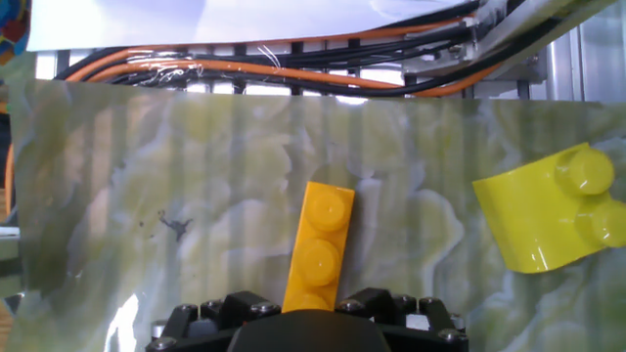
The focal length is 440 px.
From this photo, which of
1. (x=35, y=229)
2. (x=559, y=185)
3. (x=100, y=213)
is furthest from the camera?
(x=100, y=213)

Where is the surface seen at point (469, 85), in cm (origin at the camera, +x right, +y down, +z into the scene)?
(10.8, -6.1, 31.1)

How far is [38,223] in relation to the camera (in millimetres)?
240

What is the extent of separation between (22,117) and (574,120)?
340 mm

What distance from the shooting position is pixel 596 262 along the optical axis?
301 mm

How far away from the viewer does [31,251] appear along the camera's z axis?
23.7 centimetres

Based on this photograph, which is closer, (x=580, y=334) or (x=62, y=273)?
(x=62, y=273)

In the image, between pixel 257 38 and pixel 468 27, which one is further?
pixel 257 38

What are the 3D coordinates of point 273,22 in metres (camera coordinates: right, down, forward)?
(-0.029, -0.102, 0.300)

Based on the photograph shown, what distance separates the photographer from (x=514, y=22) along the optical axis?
0.737 feet

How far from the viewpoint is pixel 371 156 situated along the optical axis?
0.992 feet

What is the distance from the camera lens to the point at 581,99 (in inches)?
12.35

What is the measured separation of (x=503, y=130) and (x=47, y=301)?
1.019ft

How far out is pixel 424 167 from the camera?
303 mm

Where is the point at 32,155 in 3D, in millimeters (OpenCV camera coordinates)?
(-148, -9, 233)

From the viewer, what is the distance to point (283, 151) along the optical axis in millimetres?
300

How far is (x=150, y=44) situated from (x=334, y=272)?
0.193 metres

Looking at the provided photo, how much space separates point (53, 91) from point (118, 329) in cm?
15.1

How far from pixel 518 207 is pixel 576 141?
8.2 centimetres

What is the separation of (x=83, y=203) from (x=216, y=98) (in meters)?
0.108

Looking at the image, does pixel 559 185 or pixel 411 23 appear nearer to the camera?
pixel 559 185

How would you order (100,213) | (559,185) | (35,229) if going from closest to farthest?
(35,229) < (559,185) < (100,213)

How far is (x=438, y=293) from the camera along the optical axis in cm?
29.5
